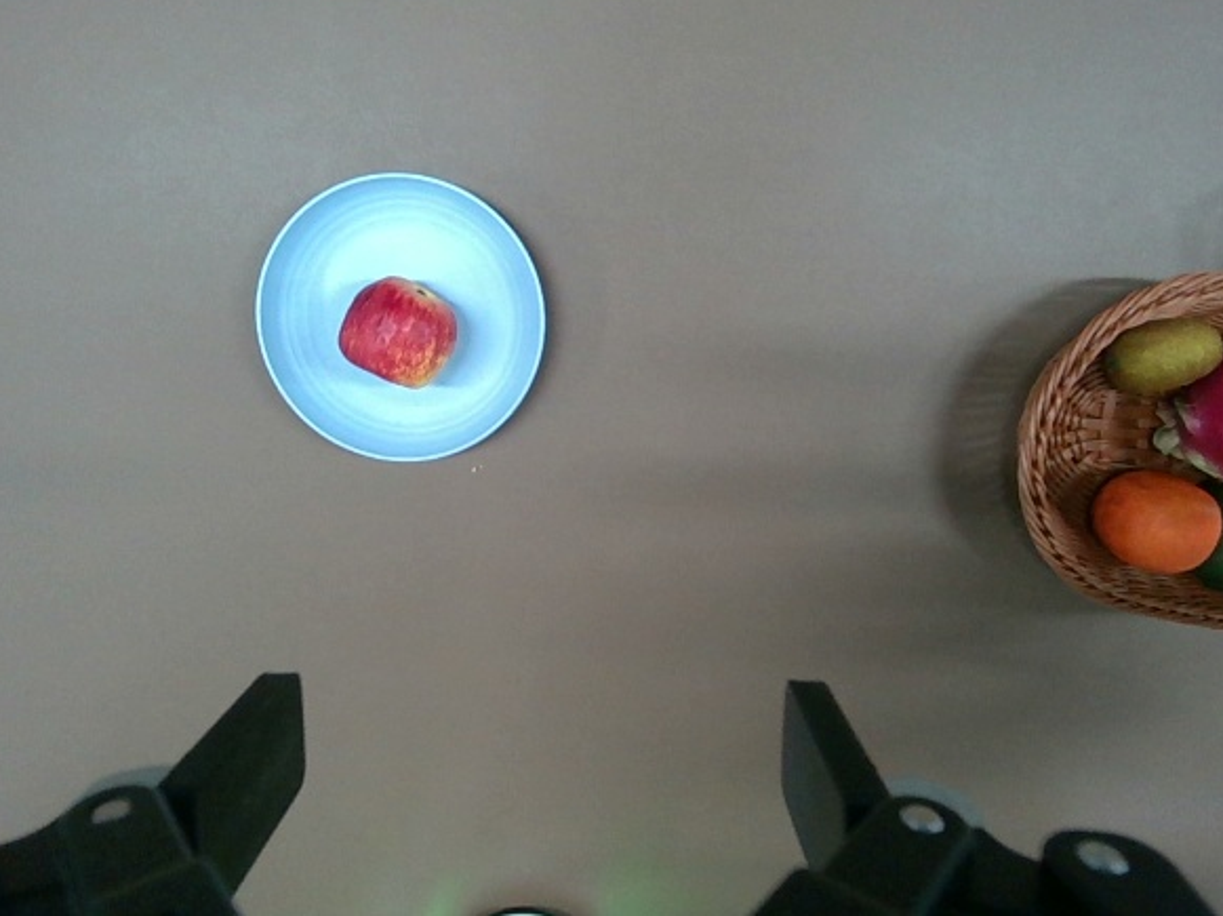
**Would a computed width ratio of the apple over the matt pale blue plate near (491, 264) above one be a mistake?
A. no B. yes**
B. yes

**Standing equally far from each, which of the matt pale blue plate near (491, 264) or the apple would call for the shorter focal length to fill the shot?
A. the matt pale blue plate B. the apple**
A. the matt pale blue plate

**If the two vertical halves of the frame changed places, would the apple be found to the right of the centre line?
A. yes B. no**
A. yes

